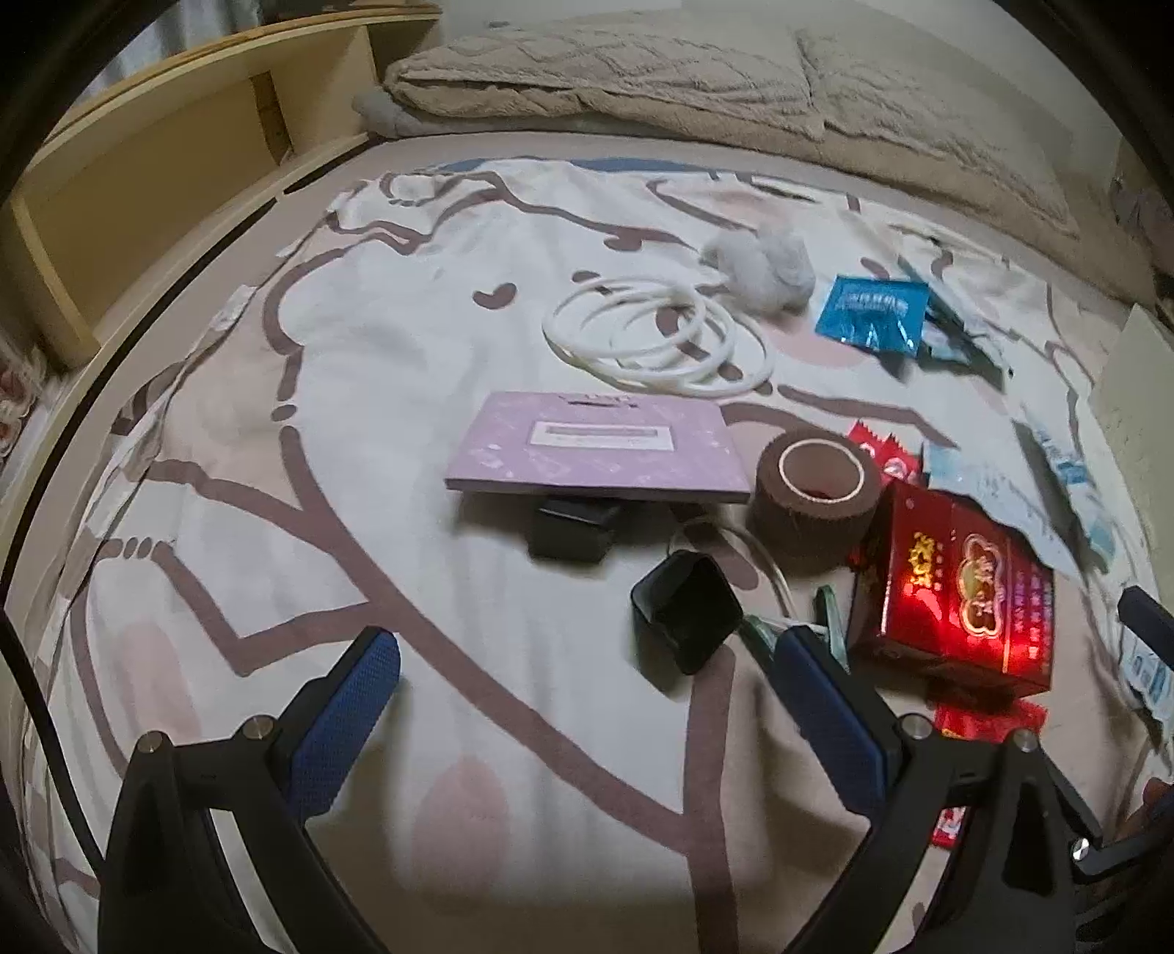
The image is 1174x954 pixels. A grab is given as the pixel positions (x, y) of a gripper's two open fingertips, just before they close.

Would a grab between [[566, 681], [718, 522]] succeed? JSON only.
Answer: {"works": false, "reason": "blocked"}

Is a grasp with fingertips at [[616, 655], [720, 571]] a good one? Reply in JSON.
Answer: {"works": true}

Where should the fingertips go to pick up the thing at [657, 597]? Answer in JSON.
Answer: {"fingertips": [[616, 666], [731, 575]]}

